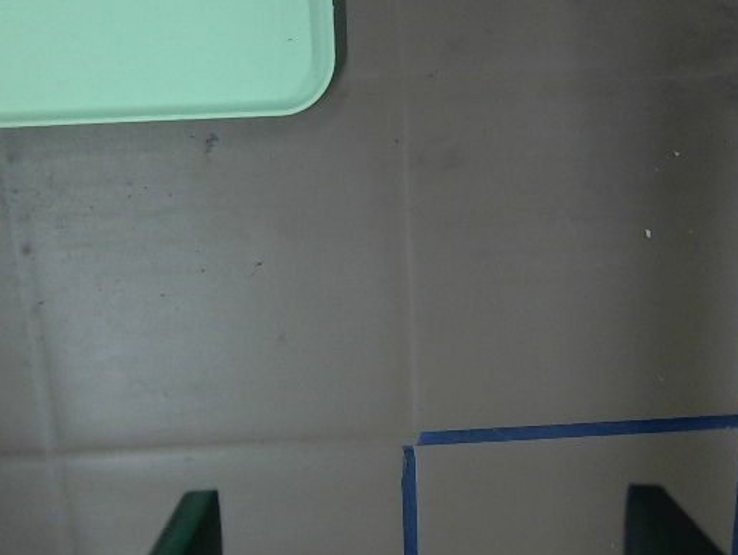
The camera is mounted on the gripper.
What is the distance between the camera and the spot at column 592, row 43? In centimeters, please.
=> roughly 40.2 centimeters
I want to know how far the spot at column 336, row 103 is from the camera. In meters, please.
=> roughly 0.406 meters
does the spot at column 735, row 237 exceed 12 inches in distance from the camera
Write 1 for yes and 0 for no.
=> 1
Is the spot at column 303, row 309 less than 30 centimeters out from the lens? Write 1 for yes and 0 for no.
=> 0
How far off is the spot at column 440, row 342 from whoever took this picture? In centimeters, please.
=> roughly 44.4 centimeters
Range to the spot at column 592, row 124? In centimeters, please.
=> roughly 41.3 centimeters
